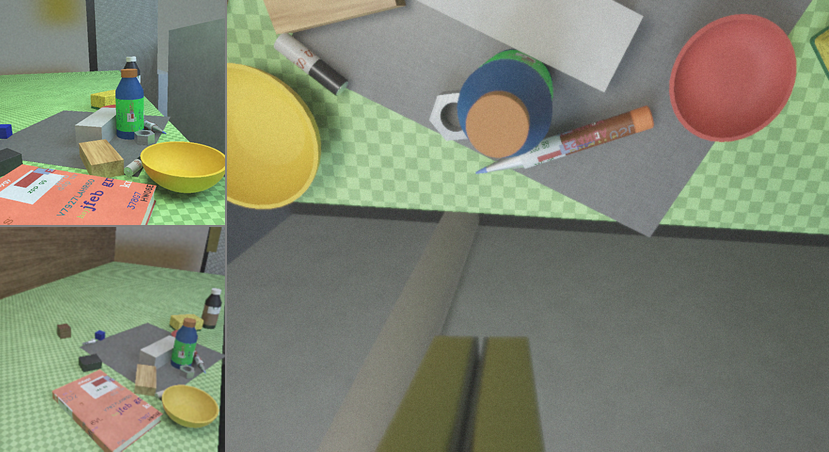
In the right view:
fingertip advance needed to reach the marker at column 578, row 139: 10.4 inches.
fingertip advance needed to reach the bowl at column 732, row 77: 10.7 inches.
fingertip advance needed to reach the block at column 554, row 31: 9.4 inches.
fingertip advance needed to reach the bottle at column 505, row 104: 6.1 inches.
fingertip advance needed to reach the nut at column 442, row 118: 10.6 inches.
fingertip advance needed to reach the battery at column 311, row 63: 10.6 inches.
